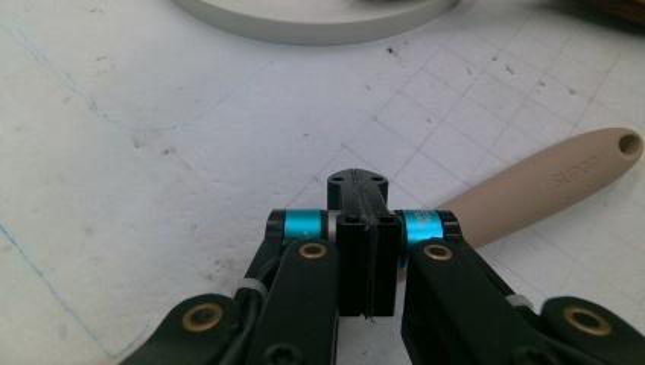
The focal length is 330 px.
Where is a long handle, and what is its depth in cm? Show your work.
Pixel: (568, 171)
Endpoints: (532, 157), (559, 210)
Apparent size = √((559 − 532)² + (210 − 157)²) = 59 px
True size ≈ 2.2 cm
Depth = focal length × true size / apparent size = 330 × 2.2 / 59 = 12.3 cm
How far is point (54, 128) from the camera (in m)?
0.139
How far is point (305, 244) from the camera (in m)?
0.068
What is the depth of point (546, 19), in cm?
17.7
